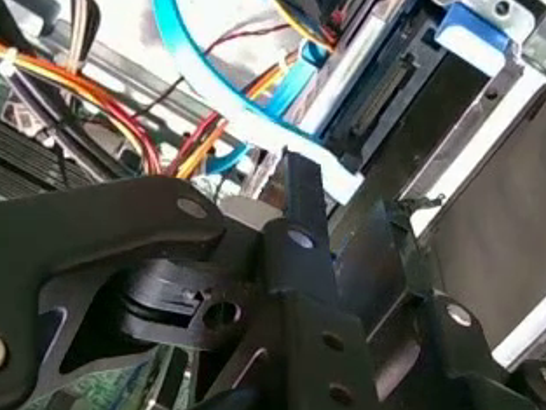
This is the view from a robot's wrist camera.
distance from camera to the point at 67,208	96 millimetres.
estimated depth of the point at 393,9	174 millimetres.
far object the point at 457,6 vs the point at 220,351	The point at 457,6.
